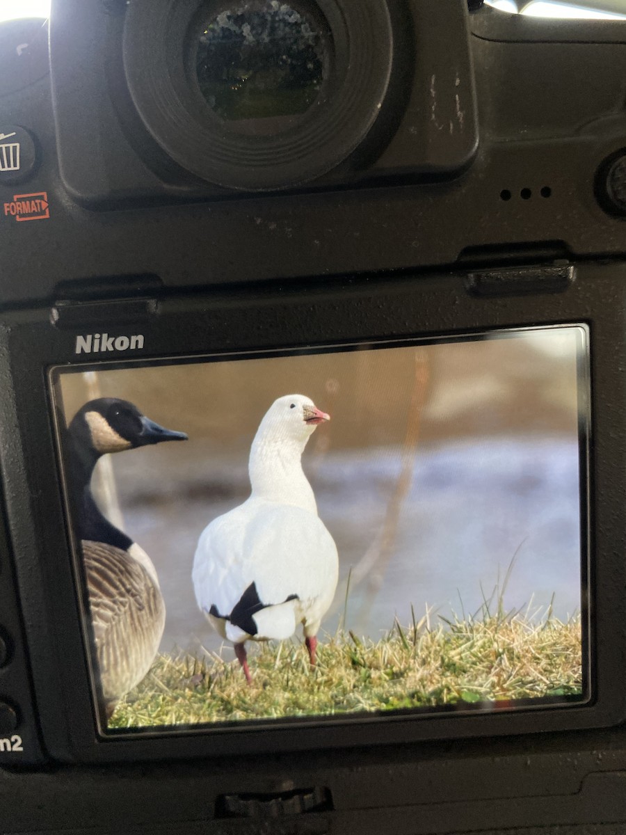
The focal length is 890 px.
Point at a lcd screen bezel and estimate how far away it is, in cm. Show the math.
Position in the image: (364, 714)
Edges: (72, 552), (586, 522)
Span in the image = sqrt((586 - 72)^2 + (552 - 522)^2) = 515 px
True span: about 6.2 cm
Distance = focal length * true span / span in the image = 890 * 6.2 / 515 = 10.7 cm
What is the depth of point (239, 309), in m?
0.103
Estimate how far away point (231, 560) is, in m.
0.106
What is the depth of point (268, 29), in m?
0.097
